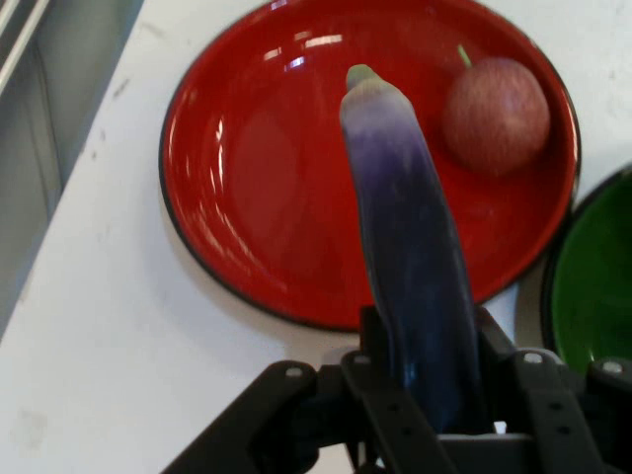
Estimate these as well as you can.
The surface at <316, 387> nearer to the lens than the eggplant near <410, 268>?
Yes.

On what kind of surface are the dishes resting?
The dishes are resting on a white surface with a few marks on it.

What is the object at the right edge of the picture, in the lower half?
A green dish with a dark rim

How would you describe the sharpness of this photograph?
The photograph is somewhat soft, with little fine detail visible.

At what distance from the camera does the red plate near <248, 189> appear?
38.1 centimeters.

